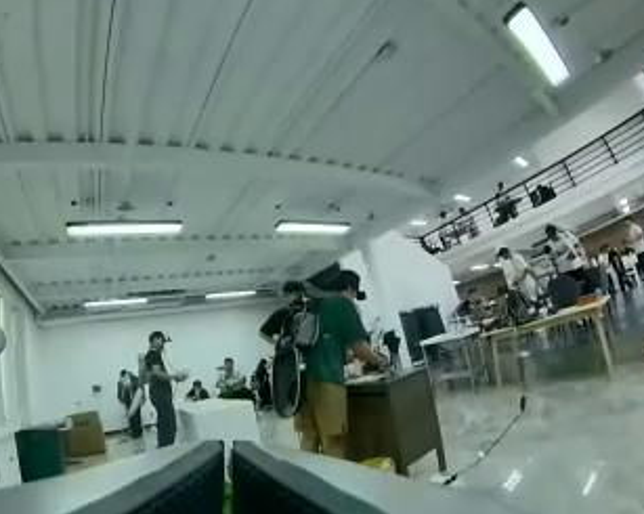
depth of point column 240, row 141 2.65 m
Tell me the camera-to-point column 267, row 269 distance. 5.77 m
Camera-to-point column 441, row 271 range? 5.95 m
